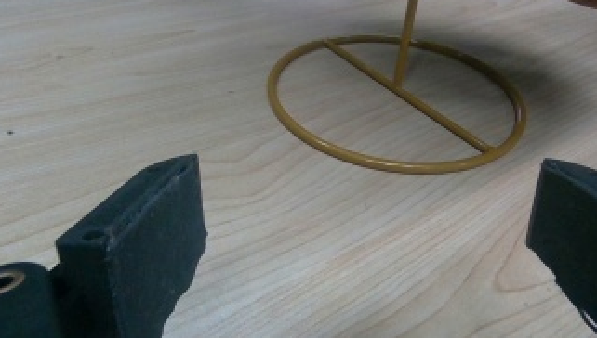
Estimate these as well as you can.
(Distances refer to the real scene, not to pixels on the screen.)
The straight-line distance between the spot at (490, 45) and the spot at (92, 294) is 34.1 cm.
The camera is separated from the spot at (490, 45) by 32.0 cm.
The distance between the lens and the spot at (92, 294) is 6.5 cm.
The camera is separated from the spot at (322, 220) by 17.7 cm.
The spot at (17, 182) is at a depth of 19.2 cm.
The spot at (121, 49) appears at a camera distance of 29.6 cm.
